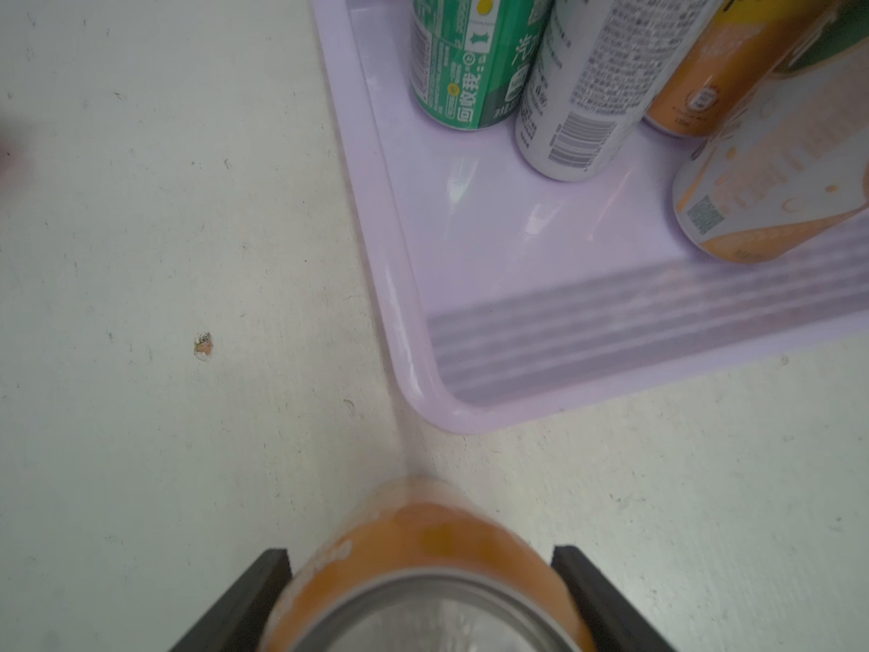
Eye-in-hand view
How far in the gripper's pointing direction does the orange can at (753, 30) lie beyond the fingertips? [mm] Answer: 135mm
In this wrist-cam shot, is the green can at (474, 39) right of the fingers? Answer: yes
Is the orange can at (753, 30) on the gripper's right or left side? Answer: right
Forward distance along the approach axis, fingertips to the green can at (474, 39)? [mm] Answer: 133mm
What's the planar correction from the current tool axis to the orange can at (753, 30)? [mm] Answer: right by 148mm; up by 133mm
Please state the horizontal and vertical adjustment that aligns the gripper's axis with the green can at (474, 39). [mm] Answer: right by 30mm; up by 129mm
